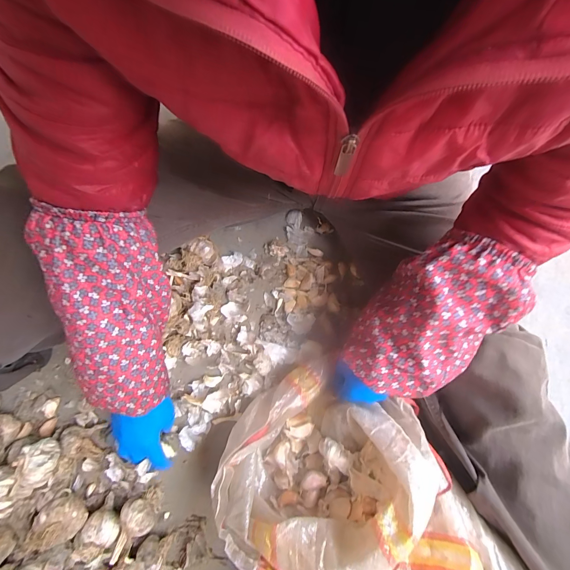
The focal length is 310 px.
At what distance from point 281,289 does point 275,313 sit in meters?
0.04

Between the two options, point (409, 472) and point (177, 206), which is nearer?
point (409, 472)

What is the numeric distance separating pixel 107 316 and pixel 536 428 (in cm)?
50.7

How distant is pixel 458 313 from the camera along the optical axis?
30.9cm

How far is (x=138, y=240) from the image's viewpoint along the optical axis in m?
0.30

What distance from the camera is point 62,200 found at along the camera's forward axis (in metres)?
0.25

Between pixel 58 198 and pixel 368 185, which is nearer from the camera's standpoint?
pixel 368 185

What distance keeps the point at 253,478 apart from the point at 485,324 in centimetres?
32.9

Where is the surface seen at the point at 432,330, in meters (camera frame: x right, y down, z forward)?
(0.152, 0.047, 0.315)

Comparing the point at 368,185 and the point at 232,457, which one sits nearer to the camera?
the point at 368,185

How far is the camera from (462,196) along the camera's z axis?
42.6 centimetres

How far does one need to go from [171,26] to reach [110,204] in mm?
169

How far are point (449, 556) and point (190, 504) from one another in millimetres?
352

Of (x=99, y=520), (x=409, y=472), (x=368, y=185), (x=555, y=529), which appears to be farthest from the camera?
(x=99, y=520)

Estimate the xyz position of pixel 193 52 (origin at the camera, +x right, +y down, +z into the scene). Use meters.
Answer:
(-0.046, -0.116, 0.153)

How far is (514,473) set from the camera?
378mm

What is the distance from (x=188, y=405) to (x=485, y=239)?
17.50 inches

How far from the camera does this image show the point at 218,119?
18.8 cm

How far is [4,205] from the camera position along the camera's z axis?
1.161ft

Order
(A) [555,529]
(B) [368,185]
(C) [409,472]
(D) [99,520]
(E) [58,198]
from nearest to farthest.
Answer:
(B) [368,185], (E) [58,198], (C) [409,472], (A) [555,529], (D) [99,520]

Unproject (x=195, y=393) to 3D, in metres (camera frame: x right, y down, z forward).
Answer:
(-0.141, 0.171, 0.482)

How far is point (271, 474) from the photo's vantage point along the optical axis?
0.42 metres

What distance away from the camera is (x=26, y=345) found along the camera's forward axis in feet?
1.39
